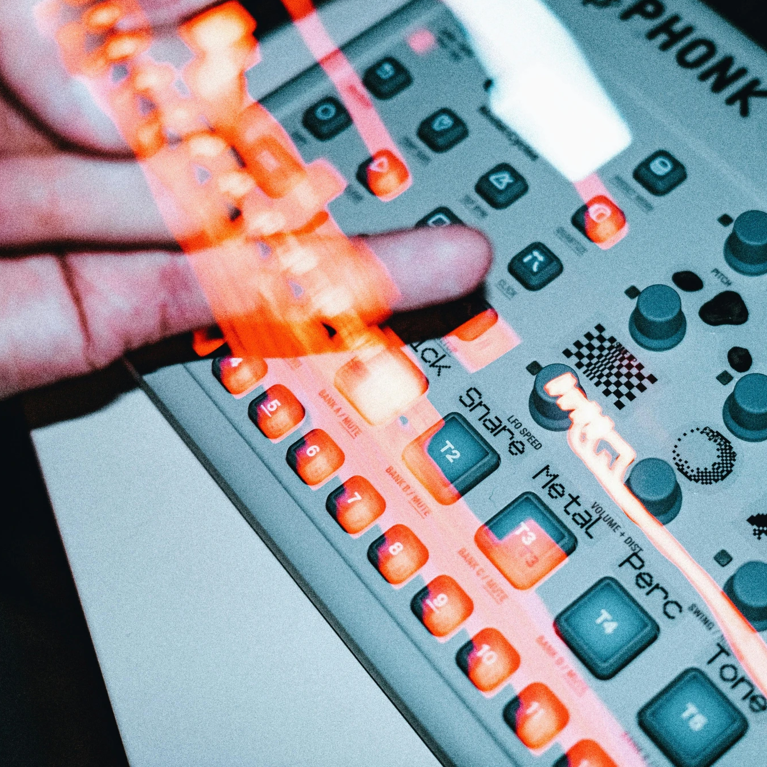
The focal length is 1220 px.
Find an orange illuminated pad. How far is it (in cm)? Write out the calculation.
Pixel: (526, 541)
Opposite edges: (476, 534), (577, 547)
Size in pixels = sqrt((577 - 476)^2 + (547 - 534)^2) = 102 px
Actual size ≈ 2.4 cm
Depth = focal length * actual size / size in pixels = 1220 * 2.4 / 102 = 28.7 cm
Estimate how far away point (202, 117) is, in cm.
35.8
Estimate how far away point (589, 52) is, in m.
0.356
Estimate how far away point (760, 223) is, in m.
0.316
